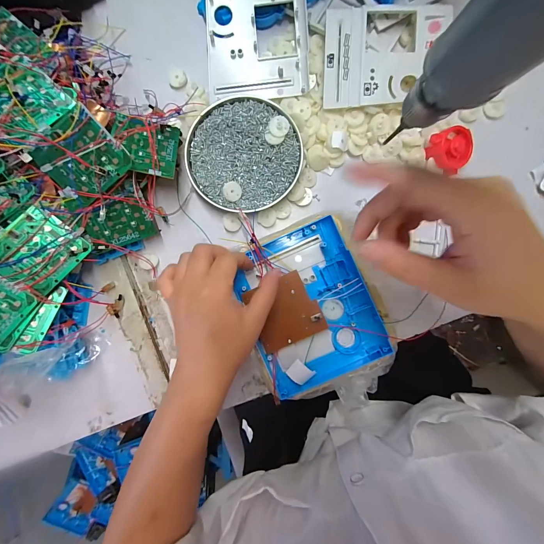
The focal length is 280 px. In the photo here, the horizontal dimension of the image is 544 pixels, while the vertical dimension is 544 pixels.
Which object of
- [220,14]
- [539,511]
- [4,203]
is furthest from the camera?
[220,14]

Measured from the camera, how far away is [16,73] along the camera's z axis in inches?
9.65

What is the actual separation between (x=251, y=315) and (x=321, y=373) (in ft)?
0.386

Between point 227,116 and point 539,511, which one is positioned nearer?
point 539,511

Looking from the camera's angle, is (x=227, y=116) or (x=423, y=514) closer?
(x=423, y=514)

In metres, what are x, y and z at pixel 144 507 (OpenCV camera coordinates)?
(-0.114, 0.208, 0.258)

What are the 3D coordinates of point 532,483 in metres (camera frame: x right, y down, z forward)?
(0.180, 0.145, 0.213)

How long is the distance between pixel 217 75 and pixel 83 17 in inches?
7.69

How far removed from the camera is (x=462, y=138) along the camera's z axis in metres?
0.341

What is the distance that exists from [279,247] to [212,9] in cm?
28.8

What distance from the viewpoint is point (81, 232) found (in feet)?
0.923

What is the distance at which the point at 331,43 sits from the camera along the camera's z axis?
1.030ft

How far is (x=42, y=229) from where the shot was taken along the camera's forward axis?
27.0 cm

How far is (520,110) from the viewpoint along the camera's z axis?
352 millimetres

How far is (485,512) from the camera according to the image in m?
0.206

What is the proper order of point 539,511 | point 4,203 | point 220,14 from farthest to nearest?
point 220,14 → point 4,203 → point 539,511

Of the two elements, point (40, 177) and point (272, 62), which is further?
point (272, 62)

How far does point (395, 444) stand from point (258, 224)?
10.17 inches

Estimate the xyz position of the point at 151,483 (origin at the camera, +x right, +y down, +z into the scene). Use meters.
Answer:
(-0.110, 0.188, 0.260)

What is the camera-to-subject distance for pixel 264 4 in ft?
1.009

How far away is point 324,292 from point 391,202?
0.148 m

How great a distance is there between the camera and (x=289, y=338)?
31.6 cm
